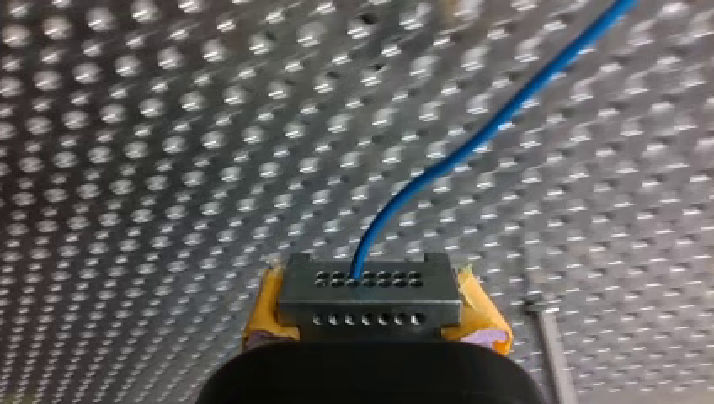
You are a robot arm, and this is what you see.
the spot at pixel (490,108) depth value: 0.207 m.
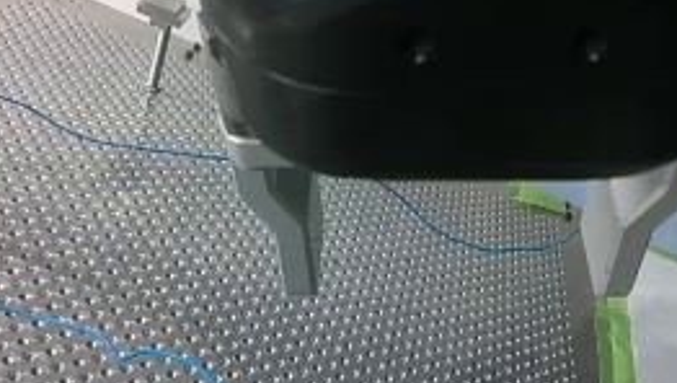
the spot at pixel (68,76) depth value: 0.868 m.
